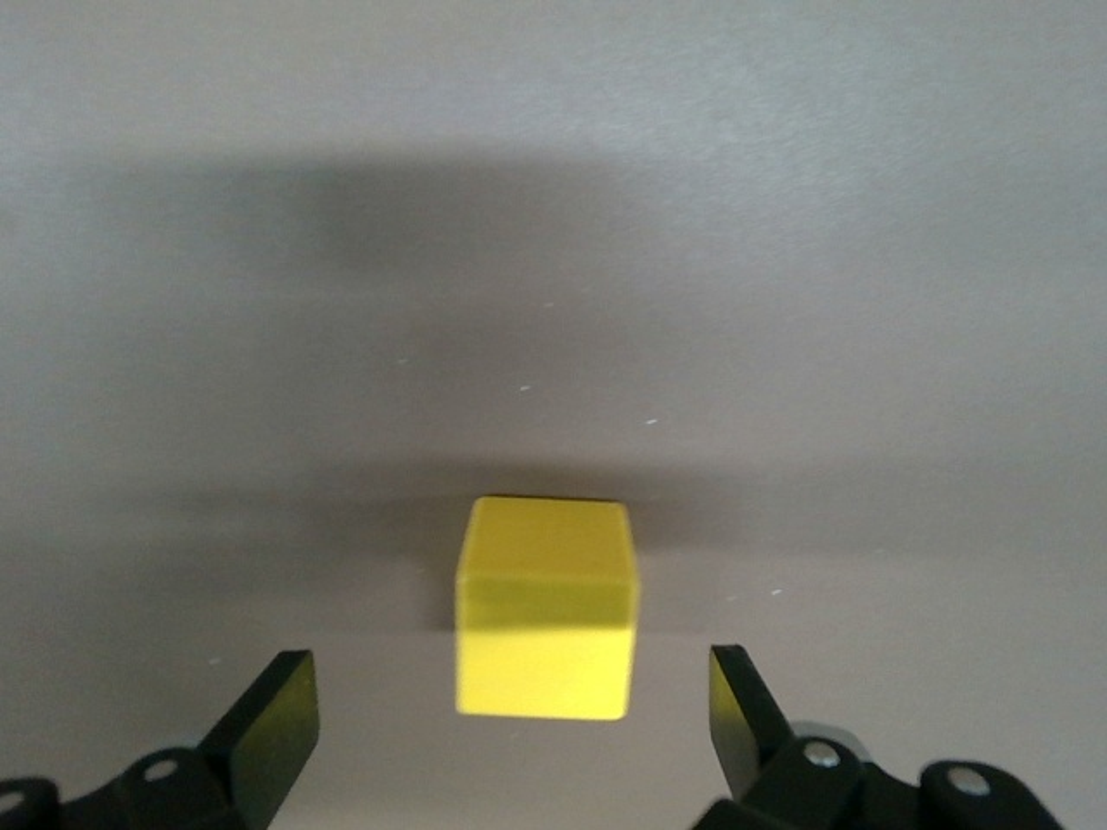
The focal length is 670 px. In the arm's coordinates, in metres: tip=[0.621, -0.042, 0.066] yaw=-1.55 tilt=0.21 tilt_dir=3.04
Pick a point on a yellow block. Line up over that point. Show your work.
Yellow block: at (547, 574)
Spot straight below the gripper: (521, 597)
Offset right in the picture ≈ 0.007 m
Offset up in the picture ≈ 0.006 m
Picture right, in the arm's axes = (cos(yaw), sin(yaw)) = (cos(-1.55), sin(-1.55)) = (0.021, -1.000)
Picture up, in the arm's axes = (-sin(yaw), cos(yaw)) = (1.000, 0.021)
Move = offset right × picture right + offset up × picture up = 0.007 × (0.021, -1.000) + 0.006 × (1.000, 0.021) = (0.006, -0.007) m
Target = tip + move = (0.621, -0.042) + (0.006, -0.007) = (0.627, -0.049) m
Distance to move = √(0.006² + (-0.007)²) = 0.009 m
Lined up to begin with (within 0.02 m)? 0.009 < 0.02, so yes
